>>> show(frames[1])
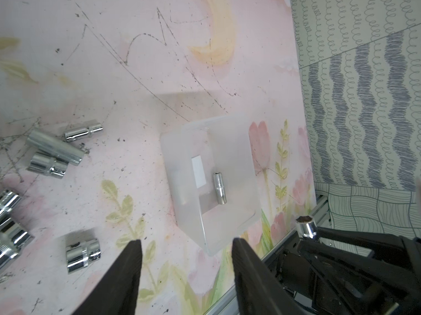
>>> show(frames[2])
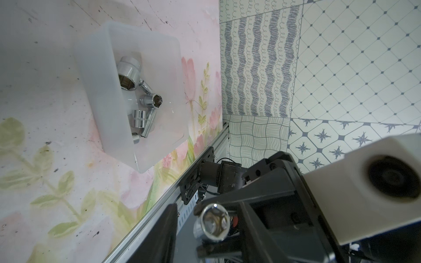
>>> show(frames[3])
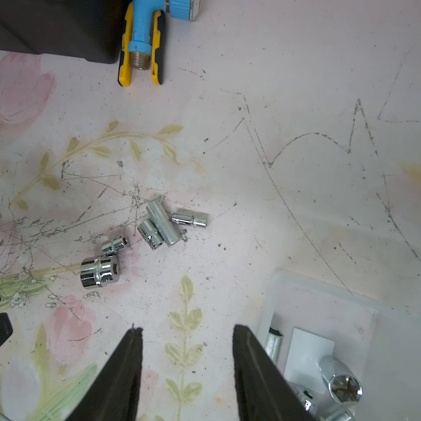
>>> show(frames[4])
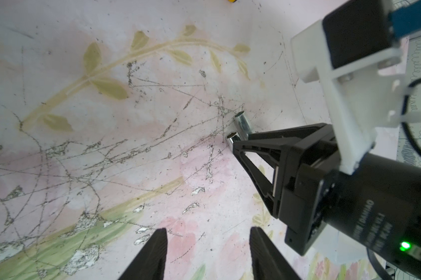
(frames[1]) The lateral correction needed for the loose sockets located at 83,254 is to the left.
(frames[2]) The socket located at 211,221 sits 6 mm from the gripper's fingertips.
